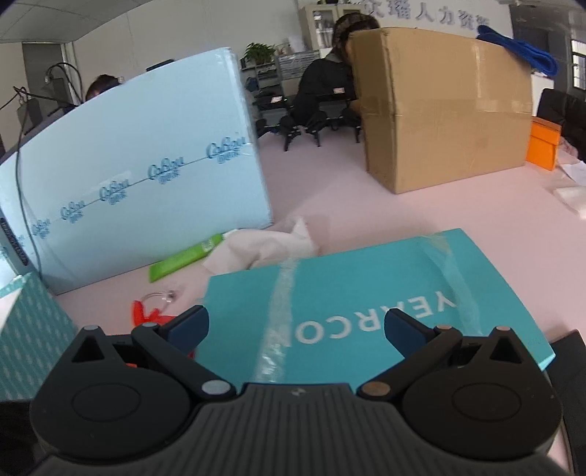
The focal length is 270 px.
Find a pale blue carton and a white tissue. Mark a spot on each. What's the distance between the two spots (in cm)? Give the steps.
Pale blue carton: at (153, 167), depth: about 31.7 cm
White tissue: at (245, 248), depth: about 35.1 cm
Offset across the image: about 16.3 cm
Depth offset = 35.1 - 31.7 = 3.4 cm
Straight-line distance = sqrt(offset across the image^2 + depth offset^2) = sqrt(16.3^2 + 3.4^2) = 16.7 cm
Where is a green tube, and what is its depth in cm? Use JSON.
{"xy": [180, 260], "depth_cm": 37.8}
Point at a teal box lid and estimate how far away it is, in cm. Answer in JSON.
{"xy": [304, 321], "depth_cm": 23.2}
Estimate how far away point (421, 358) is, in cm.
6.7
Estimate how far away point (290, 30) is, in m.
2.843
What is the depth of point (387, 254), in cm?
27.9
